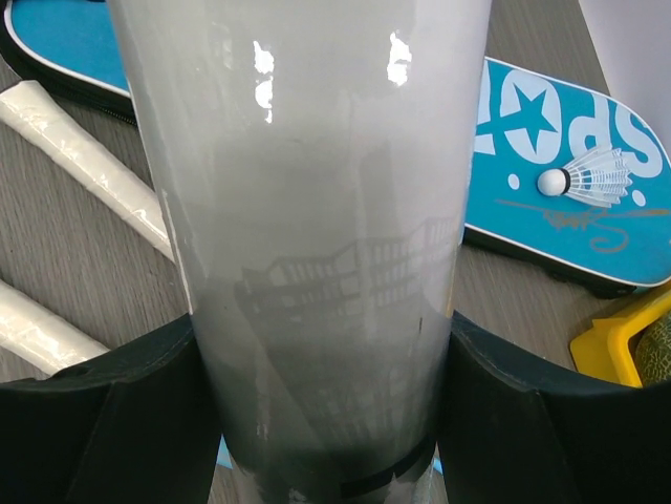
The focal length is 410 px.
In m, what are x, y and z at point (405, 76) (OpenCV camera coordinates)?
(0.010, -0.026, 0.061)

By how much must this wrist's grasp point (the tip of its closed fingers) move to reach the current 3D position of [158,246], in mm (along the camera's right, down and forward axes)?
(-109, -21, 108)

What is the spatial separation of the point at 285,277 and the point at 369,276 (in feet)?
0.048

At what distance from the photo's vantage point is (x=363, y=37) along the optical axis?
0.185 ft

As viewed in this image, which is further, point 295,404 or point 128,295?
point 128,295

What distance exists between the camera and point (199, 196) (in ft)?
0.220

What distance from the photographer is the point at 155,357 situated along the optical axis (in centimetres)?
8.5

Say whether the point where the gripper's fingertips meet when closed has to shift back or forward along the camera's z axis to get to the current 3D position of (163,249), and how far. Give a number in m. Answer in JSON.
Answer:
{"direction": "forward", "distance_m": 0.108}

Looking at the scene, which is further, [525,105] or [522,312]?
[525,105]

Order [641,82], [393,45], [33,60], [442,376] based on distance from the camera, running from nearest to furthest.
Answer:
[393,45], [442,376], [33,60], [641,82]

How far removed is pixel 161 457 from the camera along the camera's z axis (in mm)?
81

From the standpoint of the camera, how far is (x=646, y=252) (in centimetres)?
45.7

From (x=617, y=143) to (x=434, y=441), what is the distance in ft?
1.706

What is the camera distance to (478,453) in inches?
3.39

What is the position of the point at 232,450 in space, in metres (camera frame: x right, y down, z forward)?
(-0.026, 0.050, 0.102)

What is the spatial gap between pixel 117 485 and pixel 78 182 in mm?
240

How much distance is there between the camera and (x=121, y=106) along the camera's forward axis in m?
0.257

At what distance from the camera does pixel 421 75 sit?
0.063m

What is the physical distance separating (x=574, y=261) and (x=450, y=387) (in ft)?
1.178

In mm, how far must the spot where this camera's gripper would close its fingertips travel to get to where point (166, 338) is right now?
65

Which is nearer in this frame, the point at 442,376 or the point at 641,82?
the point at 442,376

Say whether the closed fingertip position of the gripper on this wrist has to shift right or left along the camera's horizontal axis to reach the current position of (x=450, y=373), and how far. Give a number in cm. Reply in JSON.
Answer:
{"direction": "right", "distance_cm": 3.2}

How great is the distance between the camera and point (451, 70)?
66 millimetres

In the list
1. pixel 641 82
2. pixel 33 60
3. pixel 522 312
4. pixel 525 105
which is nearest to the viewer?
pixel 33 60

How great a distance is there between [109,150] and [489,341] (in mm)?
266

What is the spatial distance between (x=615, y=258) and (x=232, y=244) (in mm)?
480

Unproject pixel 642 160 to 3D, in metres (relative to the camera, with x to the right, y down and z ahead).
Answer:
(0.376, -0.113, 0.500)
